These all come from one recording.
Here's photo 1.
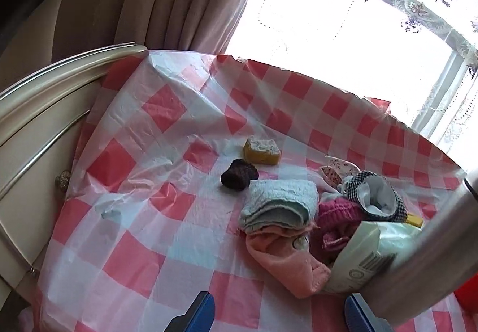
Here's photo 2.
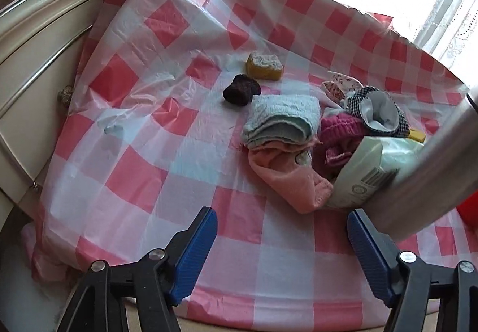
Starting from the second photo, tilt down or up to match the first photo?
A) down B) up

B) up

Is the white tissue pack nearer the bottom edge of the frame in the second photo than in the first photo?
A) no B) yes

A) no

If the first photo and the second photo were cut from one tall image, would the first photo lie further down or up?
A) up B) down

A) up

